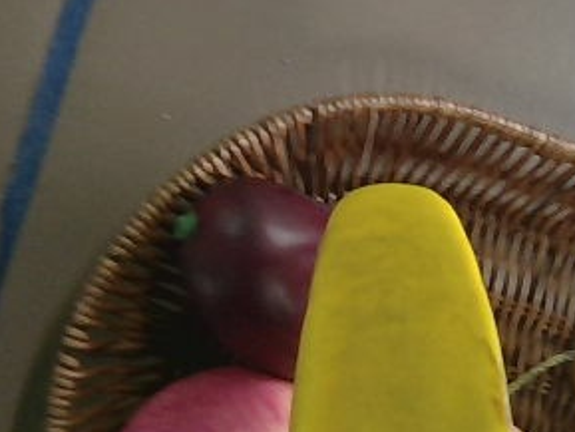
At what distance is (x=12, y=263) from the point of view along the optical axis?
0.340m

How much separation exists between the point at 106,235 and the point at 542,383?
18.3 cm

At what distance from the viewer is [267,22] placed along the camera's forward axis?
1.146ft

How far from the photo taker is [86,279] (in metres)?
0.347

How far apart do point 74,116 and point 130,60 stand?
2.9 cm

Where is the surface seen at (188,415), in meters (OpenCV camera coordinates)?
(-0.031, 0.061, 0.293)

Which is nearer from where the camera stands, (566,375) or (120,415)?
(120,415)

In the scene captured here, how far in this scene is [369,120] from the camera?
322 millimetres

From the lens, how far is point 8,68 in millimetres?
331

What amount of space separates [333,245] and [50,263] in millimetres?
204

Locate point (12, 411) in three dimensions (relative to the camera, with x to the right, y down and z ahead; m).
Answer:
(-0.100, 0.070, 0.347)

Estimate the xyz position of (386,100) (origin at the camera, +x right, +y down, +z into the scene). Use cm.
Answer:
(3.4, -4.0, 31.4)

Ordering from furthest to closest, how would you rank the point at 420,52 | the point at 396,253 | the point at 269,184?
the point at 420,52 → the point at 269,184 → the point at 396,253

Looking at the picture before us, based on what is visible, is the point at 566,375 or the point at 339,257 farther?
the point at 566,375

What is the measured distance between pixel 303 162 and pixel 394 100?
4.1 cm

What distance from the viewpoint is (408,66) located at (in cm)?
36.4

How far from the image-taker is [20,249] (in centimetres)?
34.0

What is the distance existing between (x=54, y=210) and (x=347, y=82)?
0.121 metres

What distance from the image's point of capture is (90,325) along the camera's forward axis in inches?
12.09

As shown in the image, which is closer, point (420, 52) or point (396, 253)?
point (396, 253)

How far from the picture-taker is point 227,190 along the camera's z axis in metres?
0.300

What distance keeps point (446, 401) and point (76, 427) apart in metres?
0.209

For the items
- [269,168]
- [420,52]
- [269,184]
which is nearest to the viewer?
[269,184]
